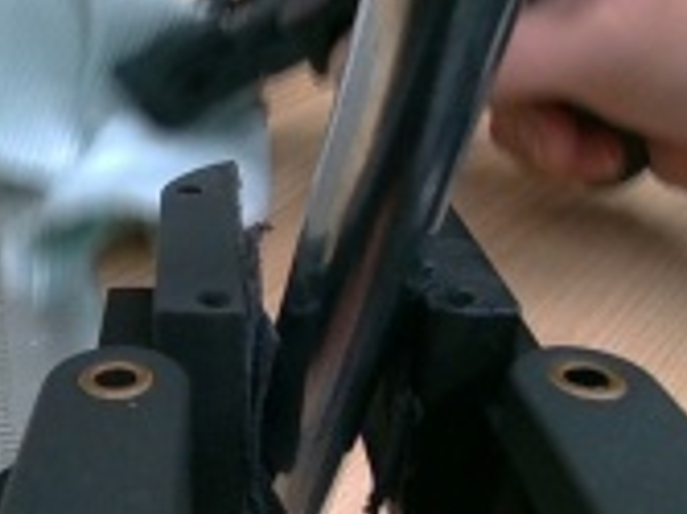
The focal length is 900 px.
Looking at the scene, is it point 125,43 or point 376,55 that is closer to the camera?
point 376,55

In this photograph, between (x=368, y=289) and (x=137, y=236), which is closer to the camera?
(x=368, y=289)

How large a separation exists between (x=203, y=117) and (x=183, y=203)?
0.479 feet

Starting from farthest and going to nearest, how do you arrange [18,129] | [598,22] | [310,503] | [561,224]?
1. [561,224]
2. [18,129]
3. [598,22]
4. [310,503]

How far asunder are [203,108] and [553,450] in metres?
0.185

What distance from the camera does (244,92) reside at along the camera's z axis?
0.788ft

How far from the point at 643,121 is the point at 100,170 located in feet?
0.443

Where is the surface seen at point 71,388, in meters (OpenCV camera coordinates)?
(-0.022, 0.011, 0.071)

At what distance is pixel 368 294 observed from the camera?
83 millimetres

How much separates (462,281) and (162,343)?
0.029m

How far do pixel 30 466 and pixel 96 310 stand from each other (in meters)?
0.156

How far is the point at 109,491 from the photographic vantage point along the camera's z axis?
2.36 inches

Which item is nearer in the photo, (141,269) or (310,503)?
(310,503)

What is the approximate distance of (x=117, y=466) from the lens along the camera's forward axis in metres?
0.062

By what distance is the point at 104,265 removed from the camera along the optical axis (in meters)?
0.224

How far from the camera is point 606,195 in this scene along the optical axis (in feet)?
1.011

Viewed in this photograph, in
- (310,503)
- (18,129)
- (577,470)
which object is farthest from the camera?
(18,129)

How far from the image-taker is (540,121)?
245mm

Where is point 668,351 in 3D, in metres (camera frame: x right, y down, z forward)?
(0.085, 0.025, 0.254)

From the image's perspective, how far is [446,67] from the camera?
2.80 inches

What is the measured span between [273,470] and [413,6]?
0.164ft

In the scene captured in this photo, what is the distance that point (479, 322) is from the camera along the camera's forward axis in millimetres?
82

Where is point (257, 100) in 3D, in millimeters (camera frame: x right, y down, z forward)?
(-25, -44, 247)
